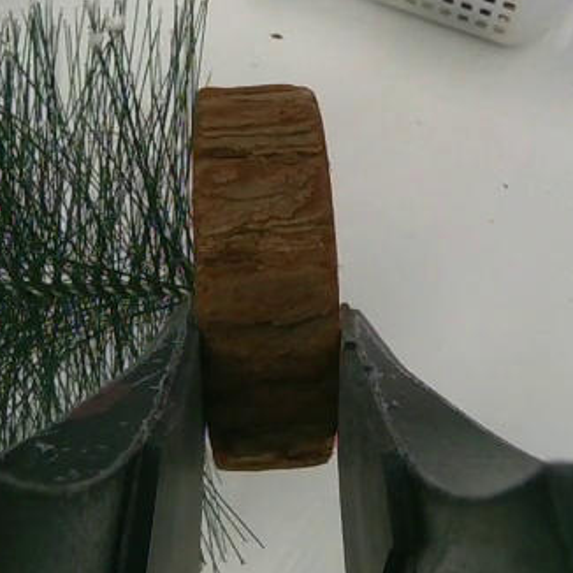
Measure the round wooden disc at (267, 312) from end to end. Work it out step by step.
True span ≈ 7.6 cm
Endpoints: (258, 87), (274, 468)
Apparent span = sqrt((274 - 258)^2 + (468 - 87)^2) = 381 px
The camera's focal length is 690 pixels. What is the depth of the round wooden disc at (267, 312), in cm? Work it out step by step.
Distance from the camera = focal length * true span / apparent span = 690 * 7.6 / 381 = 13.8 cm
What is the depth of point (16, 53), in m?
0.157
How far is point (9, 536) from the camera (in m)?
0.040
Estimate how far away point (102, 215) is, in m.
0.164
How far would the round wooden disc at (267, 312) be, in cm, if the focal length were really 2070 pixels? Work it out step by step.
Distance from the camera = focal length * true span / apparent span = 2070 * 7.6 / 381 = 41.3 cm
